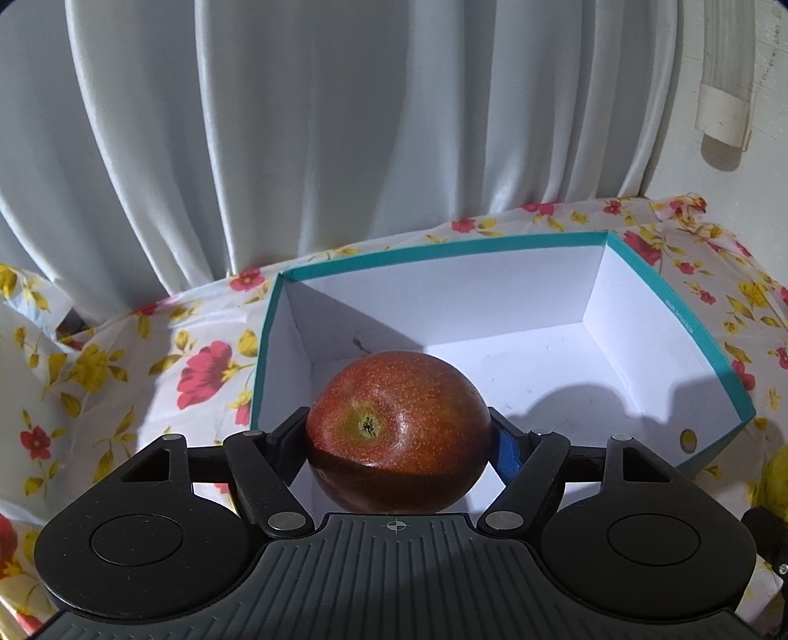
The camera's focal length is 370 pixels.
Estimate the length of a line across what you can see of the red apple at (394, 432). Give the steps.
Real size: about 6.2 cm
Endpoints: (306, 432), (491, 432)
Size in the image = 491 - 306 = 185 px
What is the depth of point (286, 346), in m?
0.266
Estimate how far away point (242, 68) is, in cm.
27.2
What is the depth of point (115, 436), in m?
0.288
